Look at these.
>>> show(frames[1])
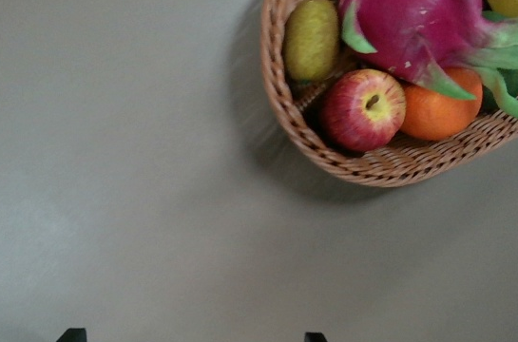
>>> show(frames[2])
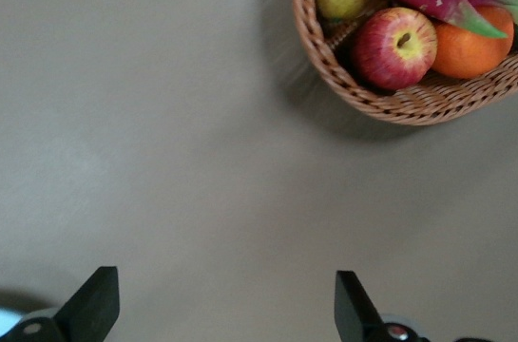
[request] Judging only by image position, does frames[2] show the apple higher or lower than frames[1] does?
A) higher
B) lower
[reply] A
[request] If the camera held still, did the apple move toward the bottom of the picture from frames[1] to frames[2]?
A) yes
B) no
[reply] B
